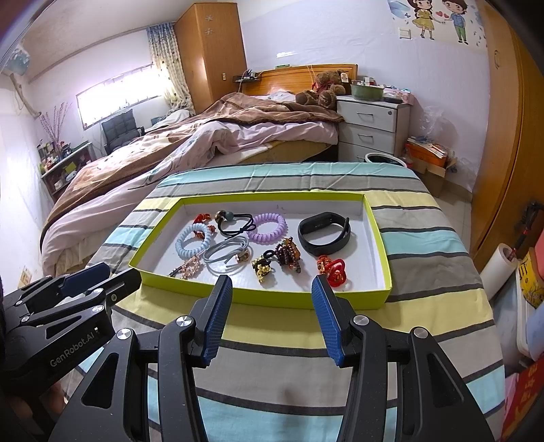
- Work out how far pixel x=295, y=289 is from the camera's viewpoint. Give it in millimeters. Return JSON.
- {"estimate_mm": 200}
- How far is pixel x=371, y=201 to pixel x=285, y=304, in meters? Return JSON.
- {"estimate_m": 0.214}
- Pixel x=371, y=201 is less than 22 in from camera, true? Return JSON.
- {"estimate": true}
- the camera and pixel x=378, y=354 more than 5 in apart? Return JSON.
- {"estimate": false}
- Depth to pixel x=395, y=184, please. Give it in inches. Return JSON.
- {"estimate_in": 12.8}
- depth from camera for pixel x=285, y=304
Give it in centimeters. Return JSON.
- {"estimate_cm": 18.0}
